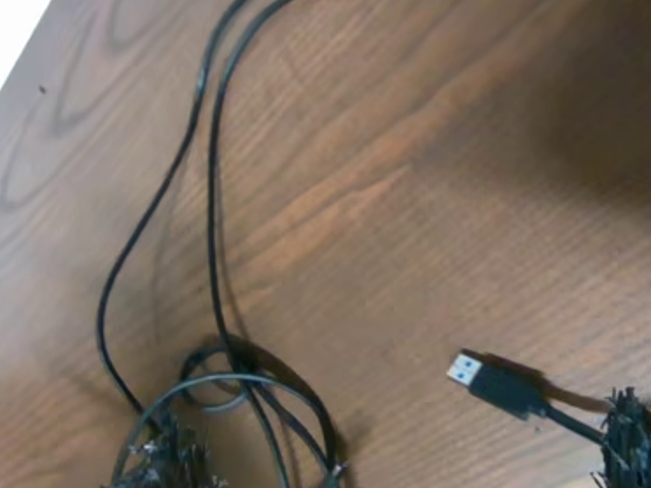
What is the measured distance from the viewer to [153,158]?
40.1 cm

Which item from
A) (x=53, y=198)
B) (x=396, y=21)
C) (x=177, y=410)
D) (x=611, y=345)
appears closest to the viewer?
(x=611, y=345)

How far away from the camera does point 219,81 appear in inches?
14.28

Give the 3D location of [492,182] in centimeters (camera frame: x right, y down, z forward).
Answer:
(7.3, -2.7, 24.1)

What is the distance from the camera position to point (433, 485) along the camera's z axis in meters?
0.247

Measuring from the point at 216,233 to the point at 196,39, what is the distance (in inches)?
5.07

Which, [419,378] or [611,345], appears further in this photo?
[419,378]

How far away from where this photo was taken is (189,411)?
356 millimetres

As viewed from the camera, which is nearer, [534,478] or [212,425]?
[534,478]

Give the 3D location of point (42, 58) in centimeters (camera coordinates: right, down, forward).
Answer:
(-23.6, -15.6, 51.2)

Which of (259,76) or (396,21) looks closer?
(396,21)

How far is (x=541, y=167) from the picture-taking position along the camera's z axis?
0.227m

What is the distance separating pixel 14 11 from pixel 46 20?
2.4cm

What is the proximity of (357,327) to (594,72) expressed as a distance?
156 millimetres

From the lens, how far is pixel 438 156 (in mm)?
259

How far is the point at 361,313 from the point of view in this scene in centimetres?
28.0

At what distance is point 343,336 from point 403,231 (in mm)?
62

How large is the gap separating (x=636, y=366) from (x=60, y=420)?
0.417m

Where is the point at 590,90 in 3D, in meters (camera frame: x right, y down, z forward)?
(0.105, -0.061, 0.217)

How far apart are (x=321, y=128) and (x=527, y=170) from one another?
118mm

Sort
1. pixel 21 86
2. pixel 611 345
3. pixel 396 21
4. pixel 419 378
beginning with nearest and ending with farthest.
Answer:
pixel 611 345 → pixel 419 378 → pixel 396 21 → pixel 21 86

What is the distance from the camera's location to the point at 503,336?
23.2 cm

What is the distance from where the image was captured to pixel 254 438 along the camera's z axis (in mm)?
320
